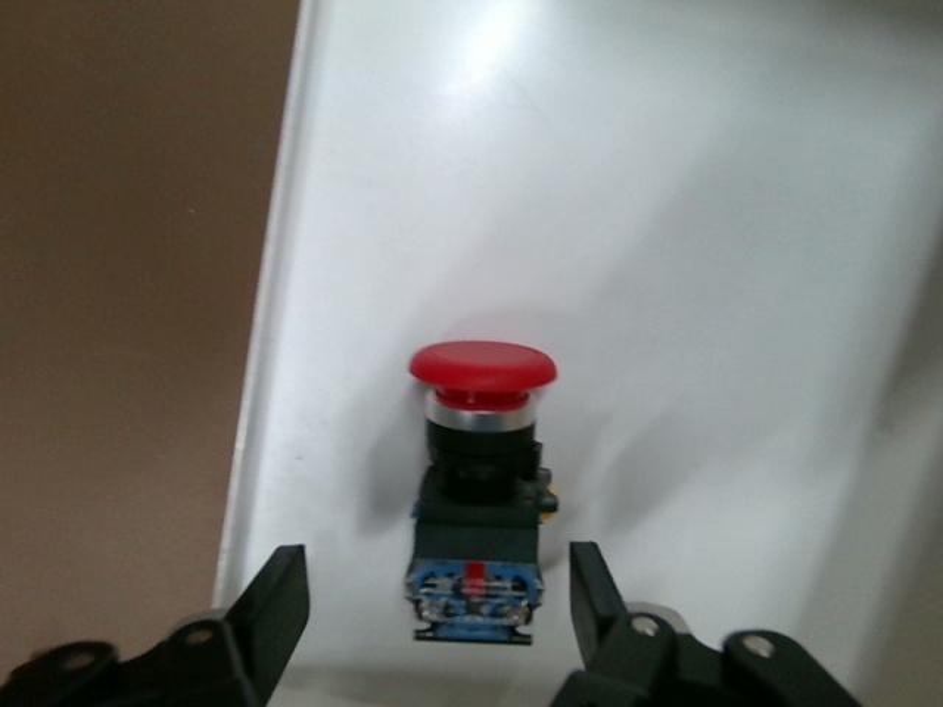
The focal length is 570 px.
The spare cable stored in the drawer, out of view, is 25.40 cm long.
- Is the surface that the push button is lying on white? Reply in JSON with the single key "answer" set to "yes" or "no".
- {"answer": "yes"}
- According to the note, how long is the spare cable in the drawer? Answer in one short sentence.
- The spare cable is 25.40 cm long.
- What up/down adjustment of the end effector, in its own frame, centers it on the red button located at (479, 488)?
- up: 2.8 cm
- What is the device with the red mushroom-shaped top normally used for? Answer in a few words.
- Stopping a machine in an emergency
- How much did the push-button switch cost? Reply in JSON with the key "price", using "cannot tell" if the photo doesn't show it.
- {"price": "cannot tell"}
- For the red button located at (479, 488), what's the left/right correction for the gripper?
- right: 1.2 cm
